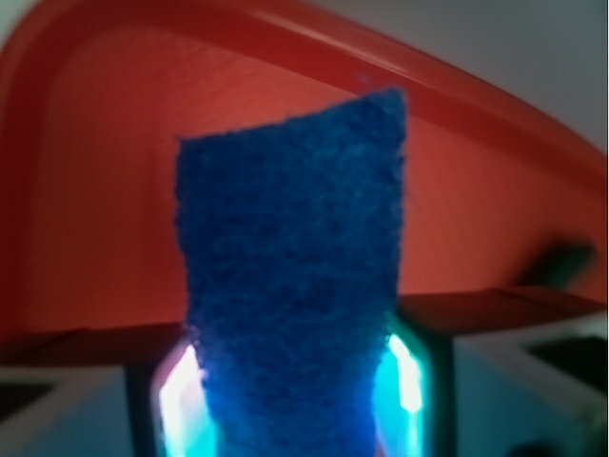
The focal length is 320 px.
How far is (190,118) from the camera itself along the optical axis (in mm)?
111

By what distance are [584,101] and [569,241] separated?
0.073 meters

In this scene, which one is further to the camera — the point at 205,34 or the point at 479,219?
the point at 479,219

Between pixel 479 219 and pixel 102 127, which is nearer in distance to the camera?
pixel 102 127

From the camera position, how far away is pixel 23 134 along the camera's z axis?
101mm

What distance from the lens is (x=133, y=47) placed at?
10.2 cm

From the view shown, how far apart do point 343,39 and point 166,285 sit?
116mm

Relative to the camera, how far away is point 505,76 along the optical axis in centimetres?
13.0

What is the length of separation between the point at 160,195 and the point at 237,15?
0.069 metres

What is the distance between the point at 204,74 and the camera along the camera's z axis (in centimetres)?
10.9

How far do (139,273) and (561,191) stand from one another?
204mm

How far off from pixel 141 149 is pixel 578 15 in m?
0.215

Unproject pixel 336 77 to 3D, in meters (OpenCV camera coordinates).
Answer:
(0.018, -0.059, 0.117)

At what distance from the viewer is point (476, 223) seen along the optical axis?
14.4 centimetres

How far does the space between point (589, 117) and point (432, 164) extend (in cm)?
10.0

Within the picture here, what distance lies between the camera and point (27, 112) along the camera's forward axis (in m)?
0.100

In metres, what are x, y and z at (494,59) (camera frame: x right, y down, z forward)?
(0.089, -0.075, 0.127)

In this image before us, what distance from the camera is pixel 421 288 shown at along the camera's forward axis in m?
0.146

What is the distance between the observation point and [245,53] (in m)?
0.110

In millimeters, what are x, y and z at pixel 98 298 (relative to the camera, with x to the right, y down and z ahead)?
(-75, 26, 120)
